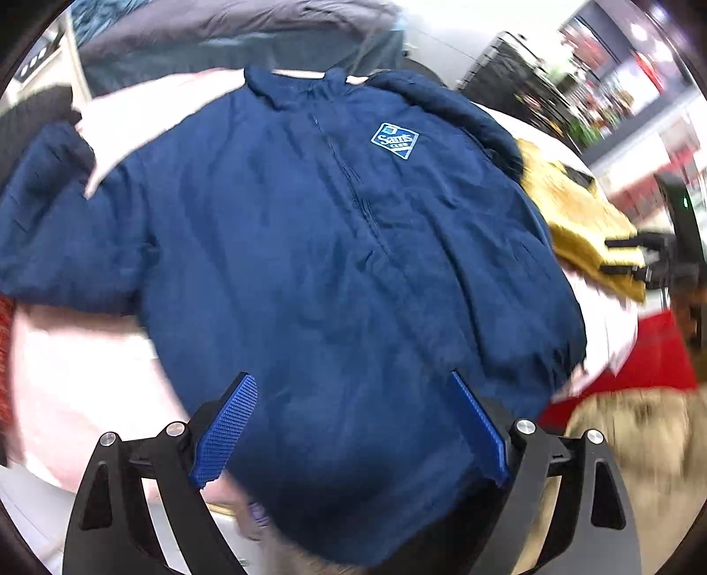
Estimate depth: pixel [306, 201]. I need it in cm. A rough figure will do. Tell me briefly.
Answer:
Roughly 25 centimeters.
For this image, determine the depth of pixel [261, 417]. I need it in cm. A rough figure will do. Answer in a sentence.
Answer:
It's 19 centimeters away.
Quick check: how far is pixel [306, 201] from pixel [375, 157] in cm? A rough figure will do. Tell me briefly.
Answer:
Looks like 11 centimeters.
Tell me how far into the scene pixel [414, 118] sits, measured from the camera. I need it in cm. A rough figure will do. Answer in a sentence.
Answer:
The depth is 35 centimeters.
Using depth, how far is pixel [450, 245] from pixel [345, 322] in cm? A rough figure will do. Tell me briefly.
Answer:
Close to 15 centimeters.
